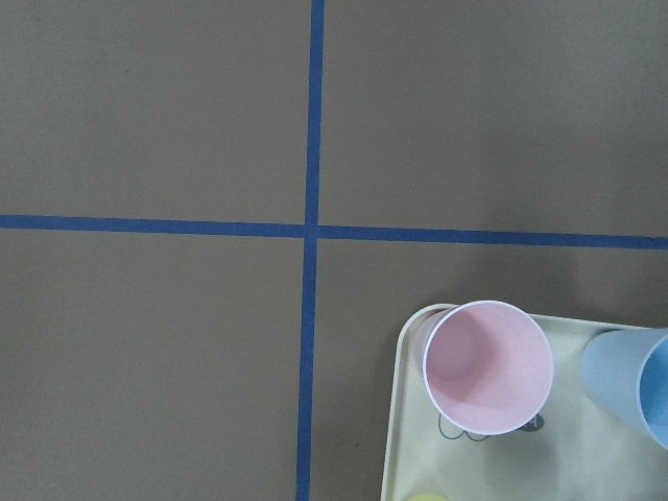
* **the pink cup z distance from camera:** 14 inches
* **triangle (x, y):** no triangle in view
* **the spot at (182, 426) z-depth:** 14 inches
